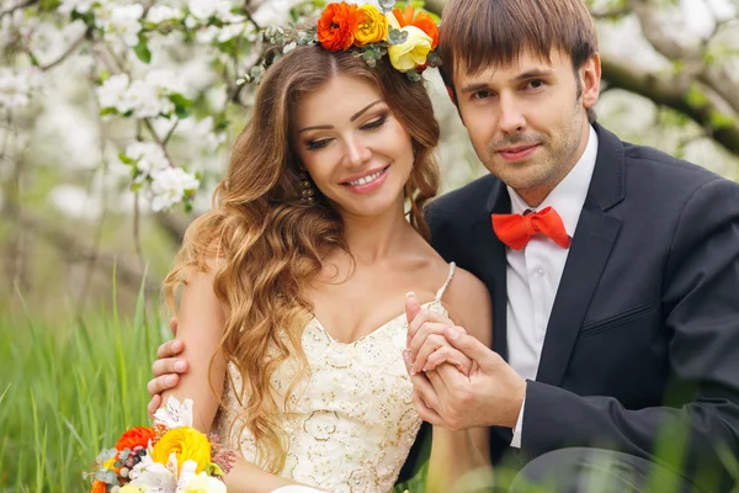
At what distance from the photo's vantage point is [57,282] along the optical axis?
40.5 ft

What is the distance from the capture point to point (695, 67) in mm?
5082

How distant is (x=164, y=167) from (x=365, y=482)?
61.5 inches

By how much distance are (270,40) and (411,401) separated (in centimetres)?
122

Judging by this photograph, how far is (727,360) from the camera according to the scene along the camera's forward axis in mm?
2498

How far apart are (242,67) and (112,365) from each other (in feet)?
7.01

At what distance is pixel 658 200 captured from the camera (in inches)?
109

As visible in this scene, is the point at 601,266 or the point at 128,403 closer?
the point at 601,266

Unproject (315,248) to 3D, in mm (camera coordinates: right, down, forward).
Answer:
(-177, 6, 3211)

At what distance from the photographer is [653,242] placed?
2.71 meters

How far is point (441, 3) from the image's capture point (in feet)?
14.5

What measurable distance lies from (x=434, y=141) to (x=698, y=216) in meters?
0.89

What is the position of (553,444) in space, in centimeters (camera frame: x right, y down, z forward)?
(47, 51, 250)

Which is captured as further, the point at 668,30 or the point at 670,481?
the point at 668,30

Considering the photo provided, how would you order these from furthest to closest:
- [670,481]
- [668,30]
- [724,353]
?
1. [668,30]
2. [724,353]
3. [670,481]

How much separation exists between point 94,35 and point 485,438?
2.71m

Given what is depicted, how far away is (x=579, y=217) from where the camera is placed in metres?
2.85

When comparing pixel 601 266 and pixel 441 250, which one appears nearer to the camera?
pixel 601 266

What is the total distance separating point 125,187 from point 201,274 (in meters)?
4.37

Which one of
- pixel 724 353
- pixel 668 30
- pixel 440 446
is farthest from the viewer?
pixel 668 30

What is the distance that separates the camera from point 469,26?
113 inches

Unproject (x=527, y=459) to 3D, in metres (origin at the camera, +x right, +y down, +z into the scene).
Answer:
(0.42, 0.56, 2.56)

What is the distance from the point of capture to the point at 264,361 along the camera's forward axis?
297cm
